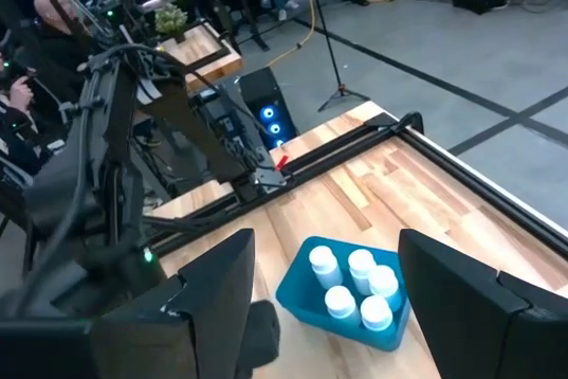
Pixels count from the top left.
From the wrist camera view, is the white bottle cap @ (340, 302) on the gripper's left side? no
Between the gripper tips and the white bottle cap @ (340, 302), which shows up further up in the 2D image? the gripper tips
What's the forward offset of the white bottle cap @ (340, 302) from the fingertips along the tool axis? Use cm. 28.7 cm
